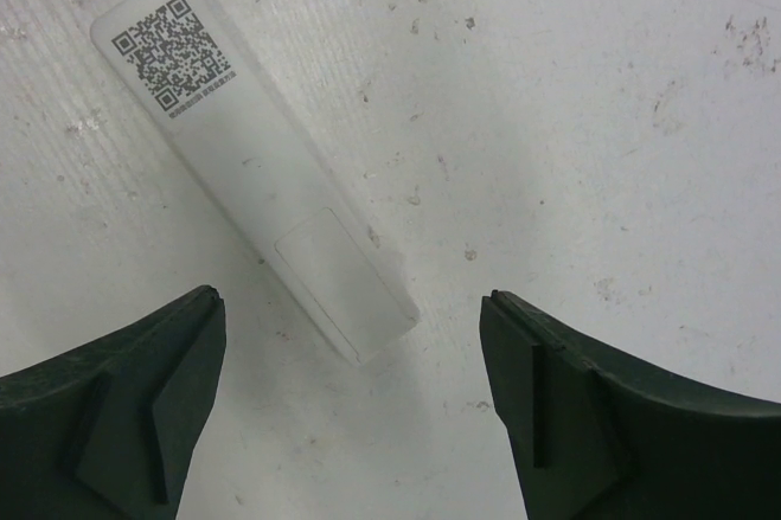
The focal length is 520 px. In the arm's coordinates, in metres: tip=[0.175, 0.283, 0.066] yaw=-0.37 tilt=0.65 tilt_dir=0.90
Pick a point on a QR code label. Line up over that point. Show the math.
QR code label: pixel (165, 45)
Going straight down, the gripper lands at: (329, 257)
Error right in the picture ≈ -0.050 m
Error up in the picture ≈ 0.072 m
Picture right, in the arm's axes = (cos(yaw), sin(yaw)) = (cos(-0.37), sin(-0.37)) = (0.932, -0.362)
Picture up, in the arm's axes = (-sin(yaw), cos(yaw)) = (0.362, 0.932)
Move = error right · picture right + error up · picture up = -0.050 · (0.932, -0.362) + 0.072 · (0.362, 0.932) = (-0.021, 0.085) m
Target = tip + move = (0.175, 0.283) + (-0.021, 0.085) = (0.154, 0.368) m
Length of the move = √((-0.021)² + 0.085²) = 0.088 m
Lined up already (within 0.02 m)? 0.088 ≥ 0.02, so no
